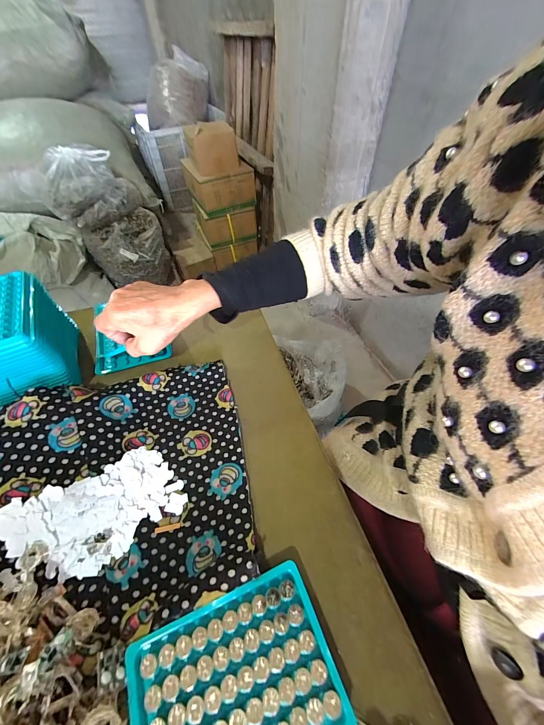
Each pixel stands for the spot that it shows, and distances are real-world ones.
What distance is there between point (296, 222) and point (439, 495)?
133.5 centimetres

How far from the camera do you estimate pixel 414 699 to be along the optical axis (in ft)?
0.640

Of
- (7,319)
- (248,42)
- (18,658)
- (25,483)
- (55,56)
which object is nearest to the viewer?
(18,658)

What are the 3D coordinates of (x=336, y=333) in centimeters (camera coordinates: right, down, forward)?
(31.8, -14.2, 137.6)

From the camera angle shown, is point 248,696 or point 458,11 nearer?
point 248,696

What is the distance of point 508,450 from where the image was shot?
16.8 centimetres

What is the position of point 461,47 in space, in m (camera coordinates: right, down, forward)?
(0.440, -0.731, 0.648)

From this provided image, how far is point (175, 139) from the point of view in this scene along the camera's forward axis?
201.1 centimetres

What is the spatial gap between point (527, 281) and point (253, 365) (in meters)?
0.285

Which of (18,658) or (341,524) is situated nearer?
(18,658)

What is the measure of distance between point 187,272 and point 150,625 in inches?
62.18

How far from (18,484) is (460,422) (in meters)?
0.370

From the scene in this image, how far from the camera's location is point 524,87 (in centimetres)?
16.0

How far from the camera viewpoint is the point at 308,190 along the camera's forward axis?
43.78 inches

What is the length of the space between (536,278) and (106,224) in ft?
5.199

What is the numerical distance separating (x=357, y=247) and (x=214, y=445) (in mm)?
261

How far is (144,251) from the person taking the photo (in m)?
1.336

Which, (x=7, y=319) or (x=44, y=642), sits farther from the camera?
(x=7, y=319)

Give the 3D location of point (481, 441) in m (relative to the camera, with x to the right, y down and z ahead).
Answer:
(0.138, 0.052, 0.184)

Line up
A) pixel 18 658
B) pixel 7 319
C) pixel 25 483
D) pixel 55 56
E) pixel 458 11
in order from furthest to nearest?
pixel 55 56
pixel 458 11
pixel 7 319
pixel 25 483
pixel 18 658

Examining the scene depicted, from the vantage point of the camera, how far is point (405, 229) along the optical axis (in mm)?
246

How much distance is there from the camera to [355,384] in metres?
1.267

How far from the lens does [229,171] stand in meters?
1.563
